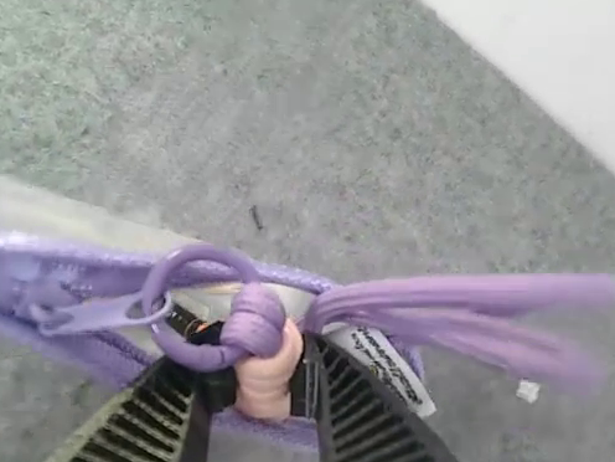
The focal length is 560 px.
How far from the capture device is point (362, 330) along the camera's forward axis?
13.6cm

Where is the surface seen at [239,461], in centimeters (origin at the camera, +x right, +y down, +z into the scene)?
(-3.6, 12.3, 29.6)

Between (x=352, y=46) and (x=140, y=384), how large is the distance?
364mm

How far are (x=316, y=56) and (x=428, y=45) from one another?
3.60 inches

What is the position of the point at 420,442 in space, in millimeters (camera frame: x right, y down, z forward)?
(18, 34, 90)

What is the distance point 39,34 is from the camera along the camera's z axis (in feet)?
1.21

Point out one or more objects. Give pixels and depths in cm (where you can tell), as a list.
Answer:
- bench [205, 81]: 38.2 cm
- slider [79, 317]
- pouch [53, 215]: 32.3 cm
- pull cord [253, 317]

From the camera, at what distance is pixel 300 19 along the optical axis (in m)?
0.42

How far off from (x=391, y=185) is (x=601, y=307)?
0.17 metres

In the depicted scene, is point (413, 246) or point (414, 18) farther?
point (414, 18)

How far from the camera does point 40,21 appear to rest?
0.37 meters

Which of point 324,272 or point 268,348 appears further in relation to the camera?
point 324,272

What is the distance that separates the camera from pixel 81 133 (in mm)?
349

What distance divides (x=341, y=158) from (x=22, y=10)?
23.0 centimetres

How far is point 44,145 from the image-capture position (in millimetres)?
340

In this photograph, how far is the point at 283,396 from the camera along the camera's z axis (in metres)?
0.11

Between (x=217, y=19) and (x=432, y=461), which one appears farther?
(x=217, y=19)

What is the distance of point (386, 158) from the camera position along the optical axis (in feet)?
1.28
